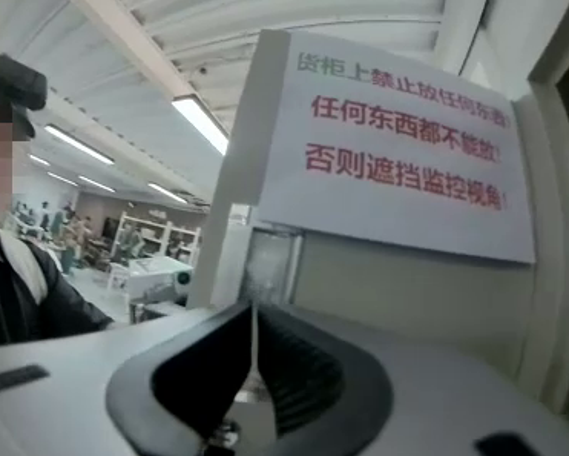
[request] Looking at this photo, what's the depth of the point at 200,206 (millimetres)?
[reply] 3808 mm
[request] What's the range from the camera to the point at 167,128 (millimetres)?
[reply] 2332 mm
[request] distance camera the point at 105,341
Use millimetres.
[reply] 64 mm
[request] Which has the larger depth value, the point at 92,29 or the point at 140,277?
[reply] The point at 92,29
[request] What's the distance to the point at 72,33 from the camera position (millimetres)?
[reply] 944 mm
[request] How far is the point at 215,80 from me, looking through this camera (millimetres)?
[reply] 1548 mm
